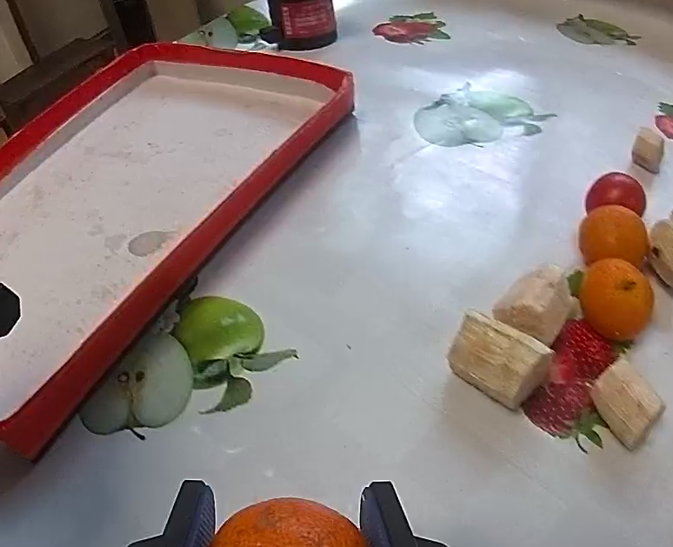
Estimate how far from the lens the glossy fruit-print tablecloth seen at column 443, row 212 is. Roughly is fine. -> ~11 inches
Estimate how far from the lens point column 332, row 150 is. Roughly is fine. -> ~13 inches
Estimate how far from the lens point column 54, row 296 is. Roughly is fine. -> ~10 inches
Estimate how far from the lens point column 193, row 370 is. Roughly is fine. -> ~9 inches
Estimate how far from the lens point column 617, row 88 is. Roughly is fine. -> ~15 inches
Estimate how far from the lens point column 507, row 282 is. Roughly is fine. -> ~10 inches
